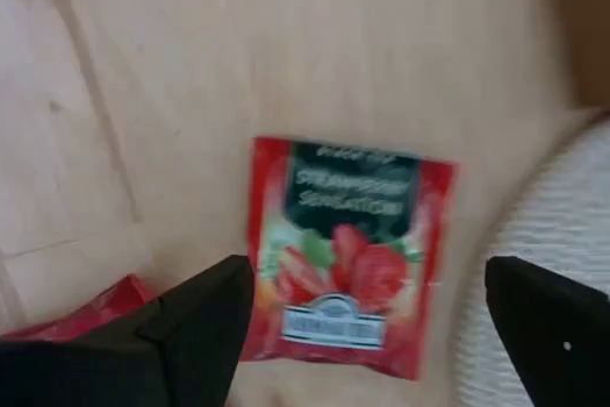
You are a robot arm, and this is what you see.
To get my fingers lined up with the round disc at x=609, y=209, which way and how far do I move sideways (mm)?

84 millimetres to the right.

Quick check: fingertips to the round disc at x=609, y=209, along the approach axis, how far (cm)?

2.2 centimetres.

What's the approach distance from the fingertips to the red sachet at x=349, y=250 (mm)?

14 millimetres.

